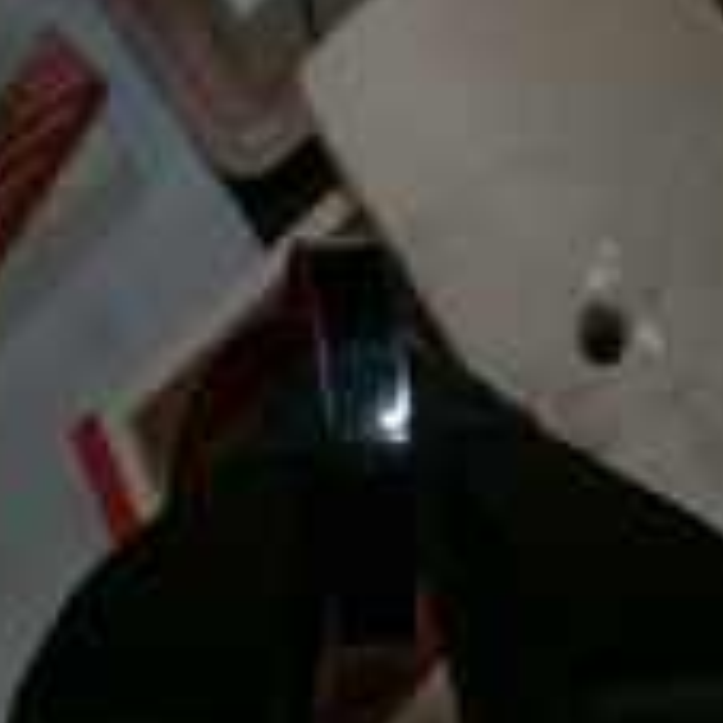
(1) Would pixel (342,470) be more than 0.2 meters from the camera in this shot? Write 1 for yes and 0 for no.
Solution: 0
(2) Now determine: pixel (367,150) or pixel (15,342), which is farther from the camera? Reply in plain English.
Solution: The more distant is pixel (15,342).
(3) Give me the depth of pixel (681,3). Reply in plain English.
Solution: 0.185 meters from the camera.
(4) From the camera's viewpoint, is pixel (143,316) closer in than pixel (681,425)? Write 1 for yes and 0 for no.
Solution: 0
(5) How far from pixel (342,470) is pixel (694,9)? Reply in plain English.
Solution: Somewhere around 0.113 meters.
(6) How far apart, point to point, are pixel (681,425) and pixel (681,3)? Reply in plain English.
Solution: I'd say 0.060 meters.
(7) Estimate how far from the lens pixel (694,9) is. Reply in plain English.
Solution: That's 0.184 meters.
